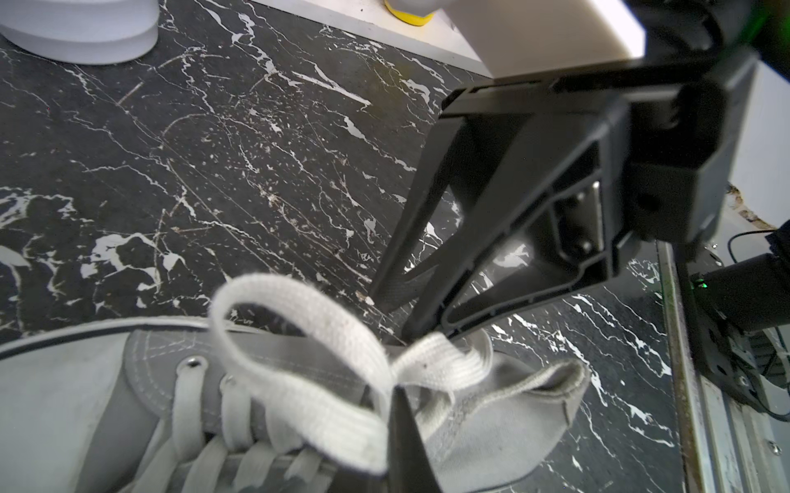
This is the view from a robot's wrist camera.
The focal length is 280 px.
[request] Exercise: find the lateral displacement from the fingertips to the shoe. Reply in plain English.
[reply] To line the gripper up with the shoe, it needs to move 3.1 in to the left.
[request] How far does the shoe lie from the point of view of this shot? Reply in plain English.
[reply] Relative to the camera, the shoe sits at a depth of 3.7 in.
